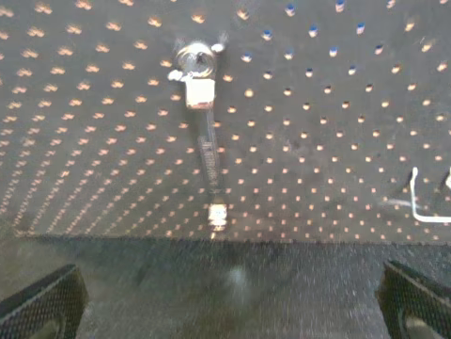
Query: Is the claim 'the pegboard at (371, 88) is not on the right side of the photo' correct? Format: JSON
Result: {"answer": "no"}
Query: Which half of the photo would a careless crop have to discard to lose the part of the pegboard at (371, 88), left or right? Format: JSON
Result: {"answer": "right"}
